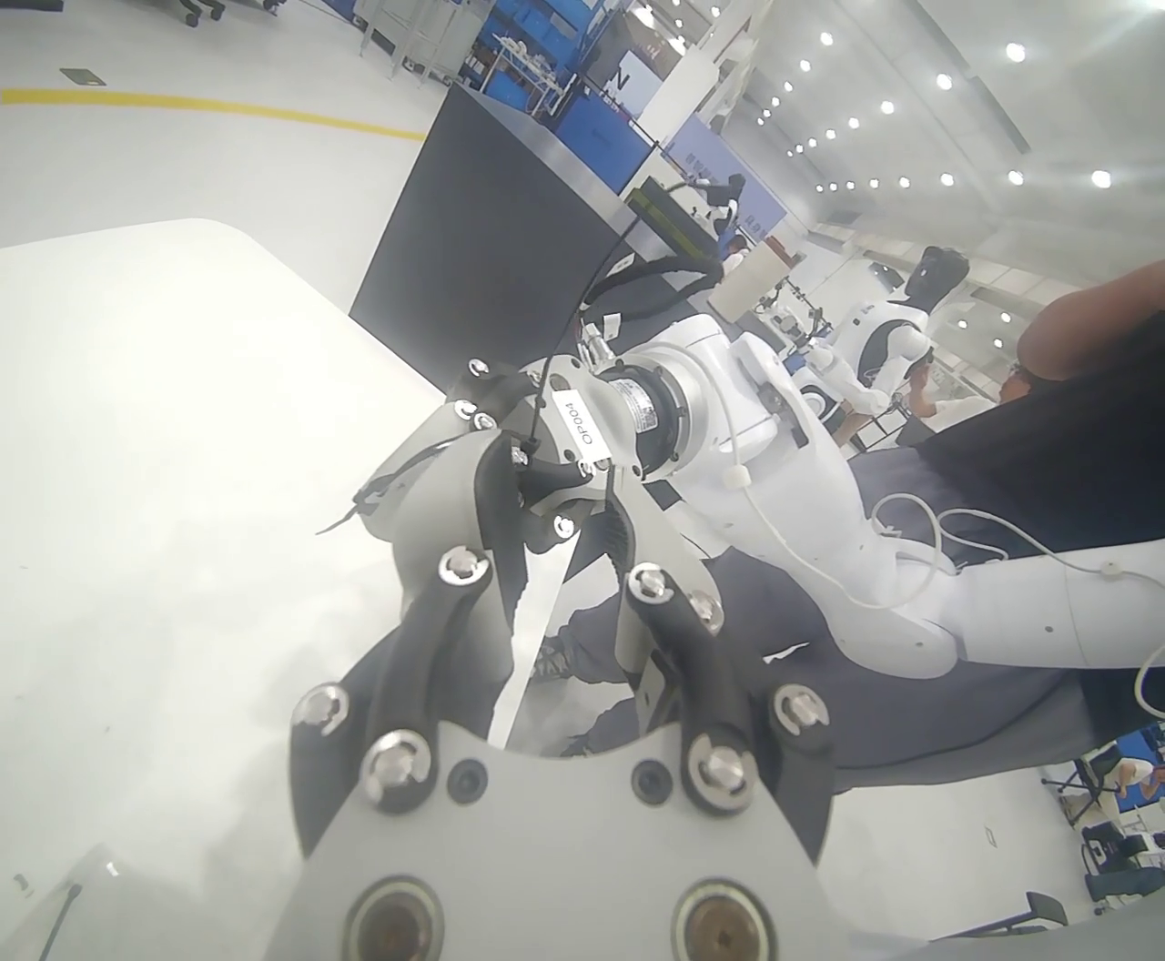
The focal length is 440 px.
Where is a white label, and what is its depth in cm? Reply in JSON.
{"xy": [584, 429], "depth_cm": 19.2}
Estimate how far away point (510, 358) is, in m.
0.793
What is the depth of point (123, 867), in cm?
19.0
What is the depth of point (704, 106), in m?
5.410
